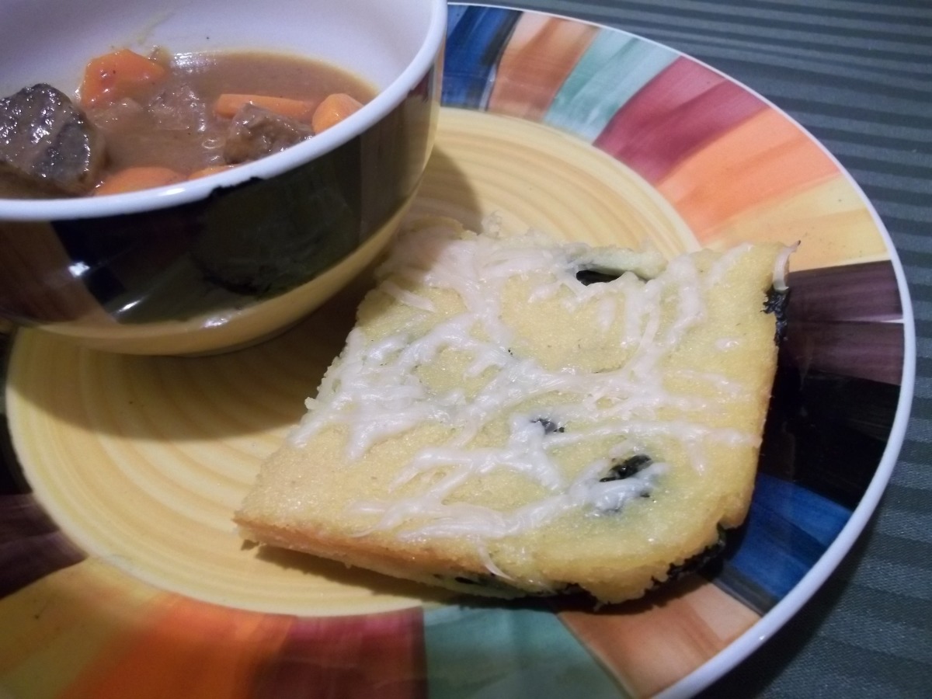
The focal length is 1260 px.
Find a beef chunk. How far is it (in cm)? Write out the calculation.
Pixel: (261, 134)
Endpoints: (227, 140), (308, 125)
Apparent size = √((308 - 227)² + (140 - 125)²) = 82 px
Real size ≈ 2.1 cm
Depth = focal length × real size / apparent size = 1260 × 2.1 / 82 = 32.3 cm
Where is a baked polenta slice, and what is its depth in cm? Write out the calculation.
Pixel: (533, 416)
Endpoints: (238, 509), (775, 349)
Apparent size = √((775 - 238)² + (509 - 349)²) = 560 px
Real size ≈ 12.6 cm
Depth = focal length × real size / apparent size = 1260 × 12.6 / 560 = 28.4 cm
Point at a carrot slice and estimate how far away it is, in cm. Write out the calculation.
Pixel: (265, 102)
Endpoints: (214, 102), (313, 108)
Apparent size = √((313 - 214)² + (108 - 102)²) = 99 px
Real size ≈ 2.8 cm
Depth = focal length × real size / apparent size = 1260 × 2.8 / 99 = 35.6 cm
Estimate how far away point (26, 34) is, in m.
0.365
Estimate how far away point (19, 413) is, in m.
0.314
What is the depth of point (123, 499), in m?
0.295
